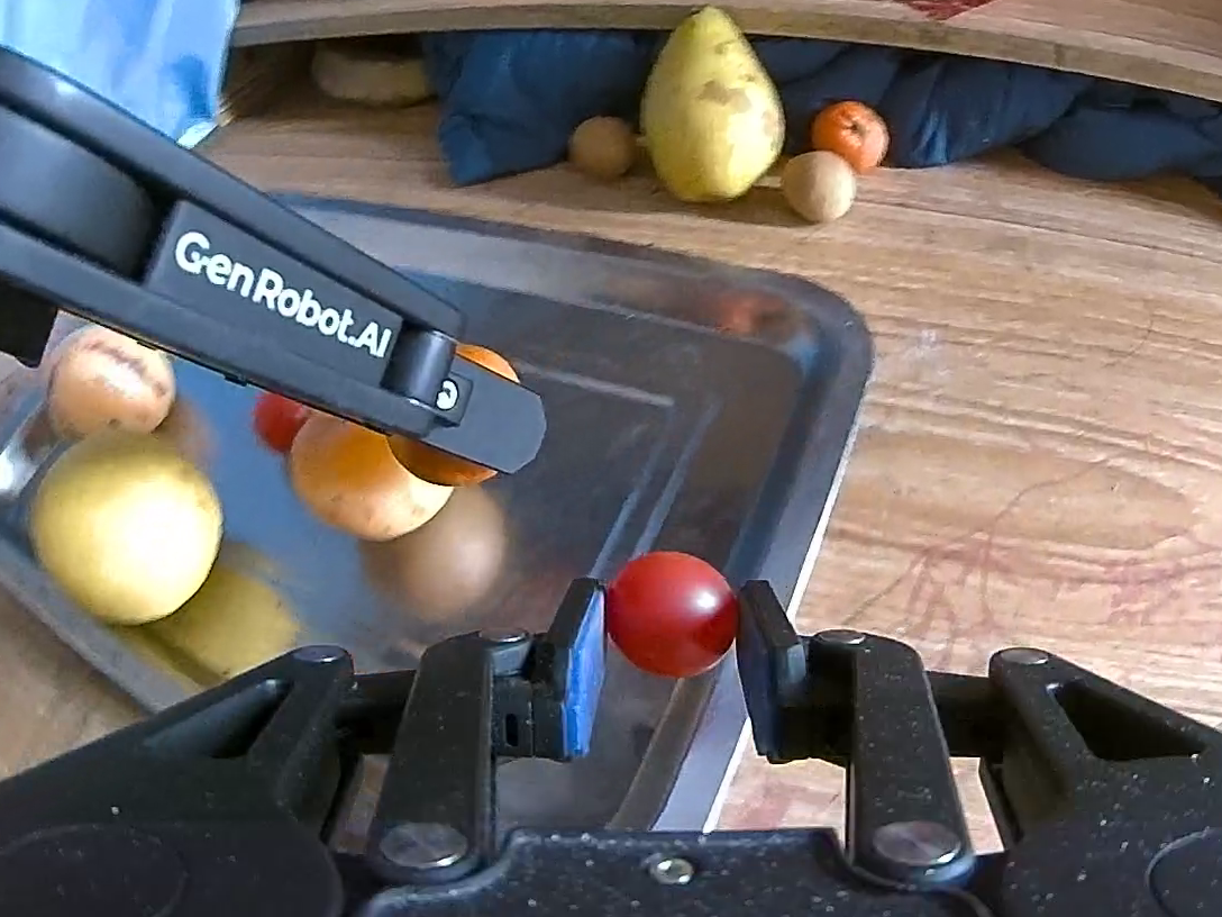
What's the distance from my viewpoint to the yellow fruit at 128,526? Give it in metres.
Around 0.188 m.

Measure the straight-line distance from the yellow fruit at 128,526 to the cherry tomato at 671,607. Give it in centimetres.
Estimated: 15.3 cm.

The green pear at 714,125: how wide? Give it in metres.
0.052 m, roughly.

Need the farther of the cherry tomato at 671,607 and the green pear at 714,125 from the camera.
The green pear is farther.

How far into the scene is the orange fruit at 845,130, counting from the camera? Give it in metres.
That's 0.309 m.

